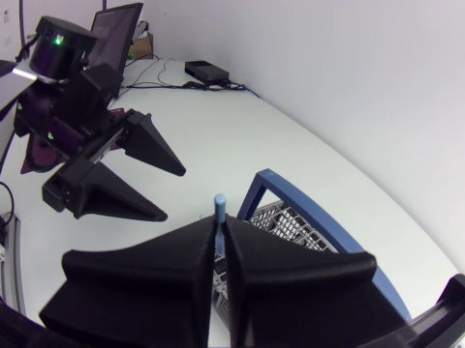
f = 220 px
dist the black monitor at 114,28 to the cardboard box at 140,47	124.1 cm
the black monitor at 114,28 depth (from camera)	71.9 cm
